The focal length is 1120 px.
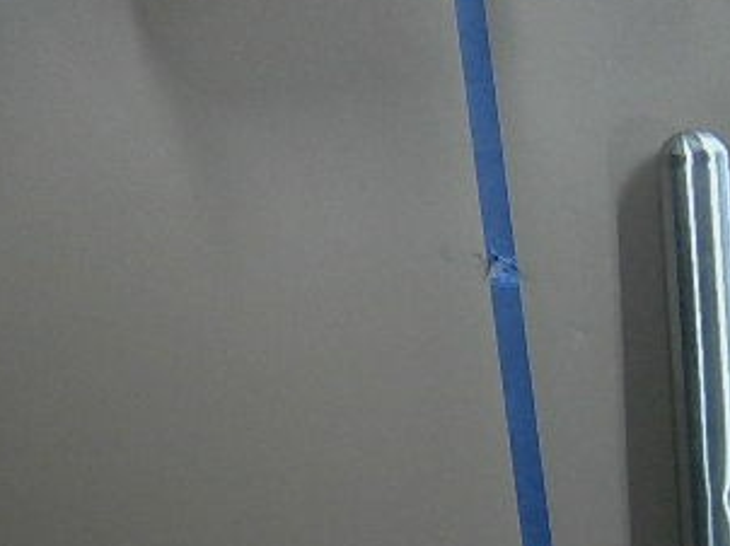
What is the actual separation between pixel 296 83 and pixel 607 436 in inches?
6.26

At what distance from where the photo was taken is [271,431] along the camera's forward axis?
0.382m

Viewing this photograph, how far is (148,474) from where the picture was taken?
1.251 ft

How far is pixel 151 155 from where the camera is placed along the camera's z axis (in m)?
0.376

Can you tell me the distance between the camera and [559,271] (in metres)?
0.383

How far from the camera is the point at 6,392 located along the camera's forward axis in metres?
0.378

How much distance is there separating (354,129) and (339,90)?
0.014m

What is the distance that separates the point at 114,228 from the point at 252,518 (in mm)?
108

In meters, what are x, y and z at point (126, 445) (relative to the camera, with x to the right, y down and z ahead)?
(-0.080, 0.058, 0.380)

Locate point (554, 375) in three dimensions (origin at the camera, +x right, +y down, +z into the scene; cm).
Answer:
(6.4, 3.4, 38.5)

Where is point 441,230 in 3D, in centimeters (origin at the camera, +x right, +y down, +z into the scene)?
(2.6, -1.4, 38.1)

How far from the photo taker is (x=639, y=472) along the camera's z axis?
0.388 m

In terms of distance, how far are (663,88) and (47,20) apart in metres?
0.210

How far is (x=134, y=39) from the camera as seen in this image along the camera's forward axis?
373 mm

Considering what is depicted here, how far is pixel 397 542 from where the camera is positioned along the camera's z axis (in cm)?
38.6

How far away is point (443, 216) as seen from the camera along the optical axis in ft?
1.249

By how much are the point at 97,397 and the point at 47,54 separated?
11.7 centimetres

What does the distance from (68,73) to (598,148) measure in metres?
0.181
